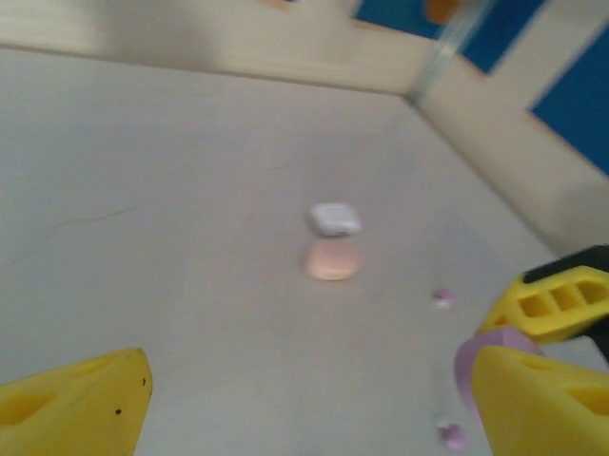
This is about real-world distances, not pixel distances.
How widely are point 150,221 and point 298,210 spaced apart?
17.3 cm

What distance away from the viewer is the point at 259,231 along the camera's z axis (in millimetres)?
415

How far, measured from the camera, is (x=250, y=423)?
281mm

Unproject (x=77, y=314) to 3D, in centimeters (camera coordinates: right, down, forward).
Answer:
(-17.5, 6.7, 28.6)

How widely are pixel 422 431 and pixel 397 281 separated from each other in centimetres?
16.5

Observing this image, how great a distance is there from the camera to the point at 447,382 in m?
0.38

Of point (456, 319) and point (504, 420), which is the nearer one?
point (504, 420)

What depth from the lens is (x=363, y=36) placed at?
721 mm

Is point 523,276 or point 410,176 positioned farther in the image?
point 410,176

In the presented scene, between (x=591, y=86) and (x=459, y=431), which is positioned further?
(x=591, y=86)

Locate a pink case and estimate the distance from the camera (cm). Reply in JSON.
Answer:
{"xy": [332, 258], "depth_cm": 39.4}

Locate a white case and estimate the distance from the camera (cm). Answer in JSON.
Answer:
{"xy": [335, 218], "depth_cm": 44.8}

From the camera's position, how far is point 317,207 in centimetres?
45.1

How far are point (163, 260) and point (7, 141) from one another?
7.95 inches

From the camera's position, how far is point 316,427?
298 millimetres

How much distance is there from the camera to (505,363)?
76mm

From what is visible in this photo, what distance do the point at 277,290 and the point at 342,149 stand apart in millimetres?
310

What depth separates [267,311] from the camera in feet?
1.16

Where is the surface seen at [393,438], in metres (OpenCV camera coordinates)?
(0.075, 0.180, 0.317)
